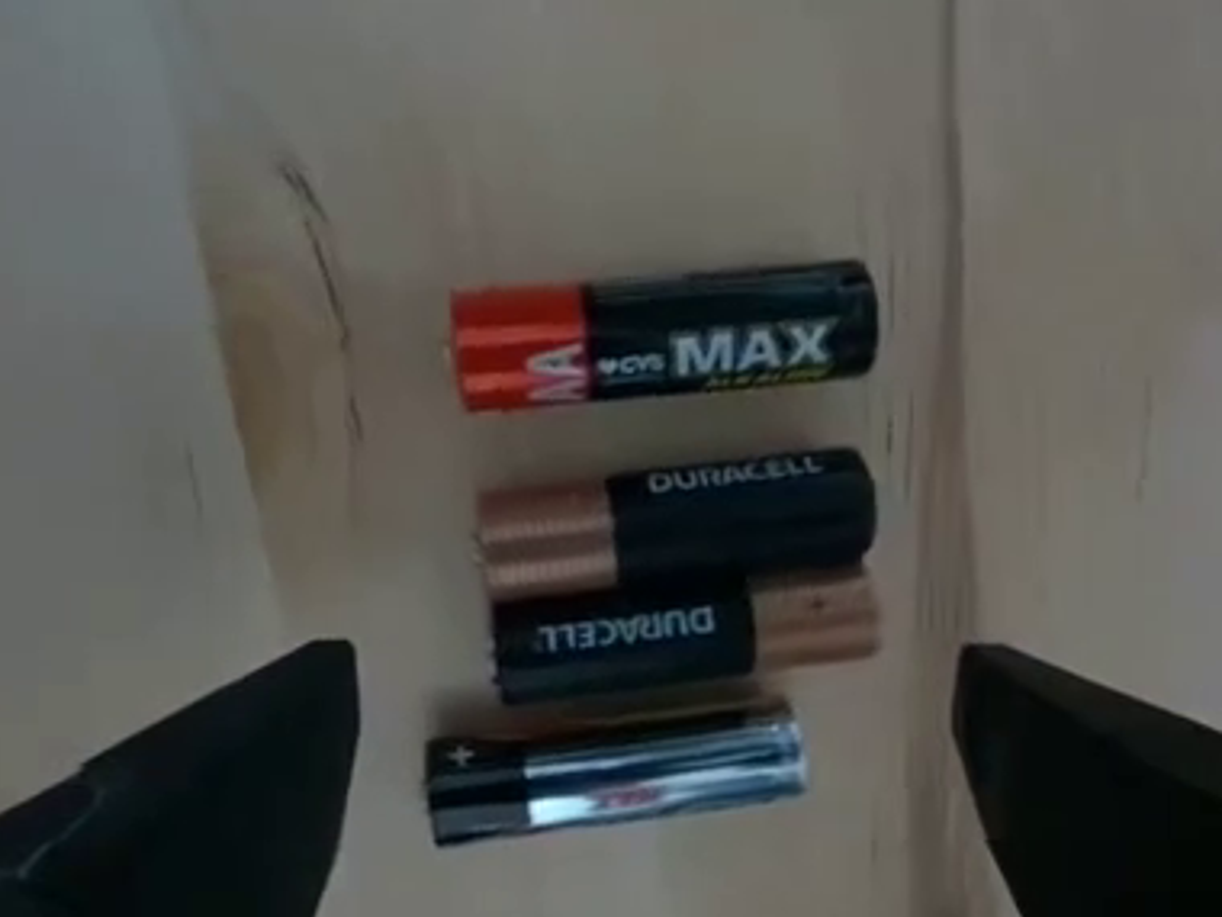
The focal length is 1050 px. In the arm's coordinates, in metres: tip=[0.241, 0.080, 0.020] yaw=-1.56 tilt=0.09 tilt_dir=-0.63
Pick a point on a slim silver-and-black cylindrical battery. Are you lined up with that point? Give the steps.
Slim silver-and-black cylindrical battery: pixel (715, 760)
Going straight down, the gripper lands at: (638, 601)
Gap right in the picture ≈ 0.011 m
Gap up in the picture ≈ -0.023 m
Picture right, in the arm's axes = (cos(yaw), sin(yaw)) = (cos(-1.56), sin(-1.56)) = (0.011, -1.000)
Picture up, in the arm's axes = (-sin(yaw), cos(yaw)) = (1.000, 0.011)
Move = gap right × picture right + gap up × picture up = 0.011 × (0.011, -1.000) + (-0.023) × (1.000, 0.011) = (-0.023, -0.011) m
Goal = tip + move = (0.241, 0.080) + (-0.023, -0.011) = (0.218, 0.069) m
Length of the move = √((-0.023)² + (-0.011)²) = 0.025 m
Lined up (within 0.02 m)? 0.025 ≥ 0.02, so no
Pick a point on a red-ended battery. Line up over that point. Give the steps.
Red-ended battery: pixel (770, 326)
Going straight down, the gripper lands at: (638, 601)
Gap right in the picture ≈ 0.014 m
Gap up in the picture ≈ 0.034 m
Picture right, in the arm's axes = (cos(yaw), sin(yaw)) = (cos(-1.56), sin(-1.56)) = (0.011, -1.000)
Picture up, in the arm's axes = (-sin(yaw), cos(yaw)) = (1.000, 0.011)
Move = gap right × picture right + gap up × picture up = 0.014 × (0.011, -1.000) + 0.034 × (1.000, 0.011) = (0.034, -0.014) m
Goal = tip + move = (0.241, 0.080) + (0.034, -0.014) = (0.275, 0.066) m
Length of the move = √(0.034² + (-0.014)²) = 0.037 m
Lined up to begin with (within 0.02 m)? 0.037 ≥ 0.02, so no
